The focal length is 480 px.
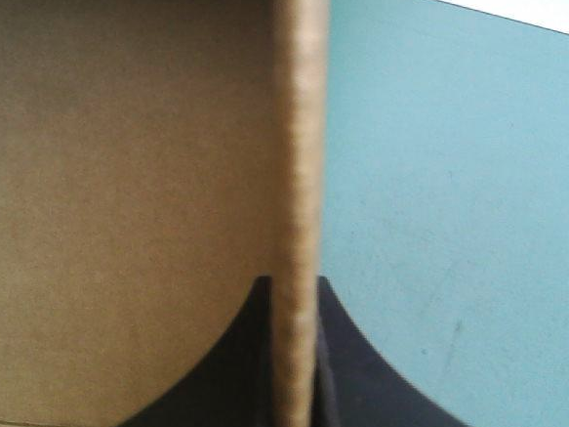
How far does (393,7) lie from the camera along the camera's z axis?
0.556m

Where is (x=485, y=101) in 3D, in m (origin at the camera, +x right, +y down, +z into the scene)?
(0.213, -0.119, 0.507)

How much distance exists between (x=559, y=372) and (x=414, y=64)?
330 mm

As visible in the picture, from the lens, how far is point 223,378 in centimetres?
7.7

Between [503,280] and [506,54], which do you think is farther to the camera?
[506,54]

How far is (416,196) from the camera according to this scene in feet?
1.545

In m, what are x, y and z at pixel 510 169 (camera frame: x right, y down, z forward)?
(0.224, -0.044, 0.478)

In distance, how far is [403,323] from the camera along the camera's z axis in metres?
0.429

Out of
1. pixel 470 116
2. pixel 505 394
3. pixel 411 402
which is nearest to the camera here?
pixel 411 402

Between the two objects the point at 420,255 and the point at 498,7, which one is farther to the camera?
the point at 498,7

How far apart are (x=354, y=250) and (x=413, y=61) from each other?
0.756 ft

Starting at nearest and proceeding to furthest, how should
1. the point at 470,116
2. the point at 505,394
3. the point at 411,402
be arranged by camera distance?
the point at 411,402
the point at 505,394
the point at 470,116

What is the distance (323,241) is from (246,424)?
1.302 feet

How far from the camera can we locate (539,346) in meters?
0.418

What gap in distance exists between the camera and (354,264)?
1.474 feet

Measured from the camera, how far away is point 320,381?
0.262 ft

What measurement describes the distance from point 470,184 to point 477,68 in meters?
0.141

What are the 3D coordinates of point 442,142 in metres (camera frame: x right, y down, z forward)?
(0.162, -0.073, 0.492)

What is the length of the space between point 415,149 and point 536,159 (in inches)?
4.65

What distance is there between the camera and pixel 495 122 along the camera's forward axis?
19.58 inches

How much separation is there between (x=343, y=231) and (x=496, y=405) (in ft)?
0.619

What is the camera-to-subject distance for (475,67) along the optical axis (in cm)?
52.2

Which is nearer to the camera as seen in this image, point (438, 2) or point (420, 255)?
point (420, 255)
